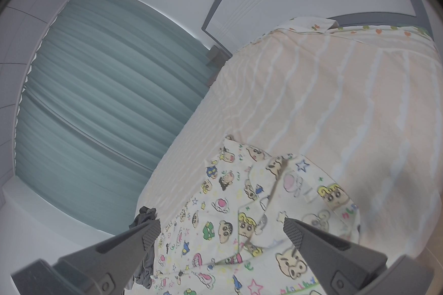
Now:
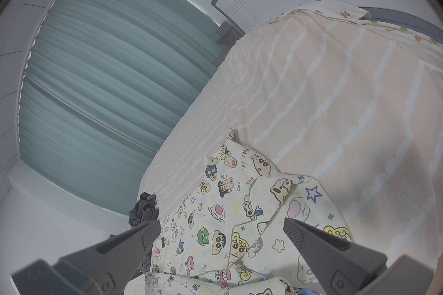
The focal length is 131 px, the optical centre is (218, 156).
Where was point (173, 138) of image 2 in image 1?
[170, 154]
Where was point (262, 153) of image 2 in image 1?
[255, 147]
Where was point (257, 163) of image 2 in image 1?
[252, 152]
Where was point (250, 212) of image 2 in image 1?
[251, 193]
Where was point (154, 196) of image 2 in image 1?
[154, 209]
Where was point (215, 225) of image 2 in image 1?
[220, 217]
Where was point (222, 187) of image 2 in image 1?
[223, 181]
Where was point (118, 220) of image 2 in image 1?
hidden
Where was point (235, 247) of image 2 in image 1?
[243, 226]
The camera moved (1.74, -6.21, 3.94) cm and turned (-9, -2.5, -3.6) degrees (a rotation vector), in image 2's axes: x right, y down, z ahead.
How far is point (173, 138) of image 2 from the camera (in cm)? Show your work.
Match in image 1: (170, 154)
Lens distortion: small
Without the rotation = (170, 154) rotated by (9, 2.5, 3.6) degrees = (177, 131)
Shift in y = 131 - 138 = -7 px, too small to triangulate
Depth ~ 110.4 cm
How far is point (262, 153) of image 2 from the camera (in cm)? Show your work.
Match in image 1: (255, 147)
Lens distortion: small
Without the rotation = (255, 147) rotated by (9, 2.5, 3.6) degrees = (263, 128)
Shift in y = 128 - 153 = -25 px
Pixels from centre = 128 - 156 = -28 px
Depth = (focal length * move down - pixels from centre * move ahead) / shift = (131 * (-6.21) - (-28) * 3.94) / (-25) = (-813.51 - (-110.32)) / (-25) = -703.19 / (-25) = 28.1 cm
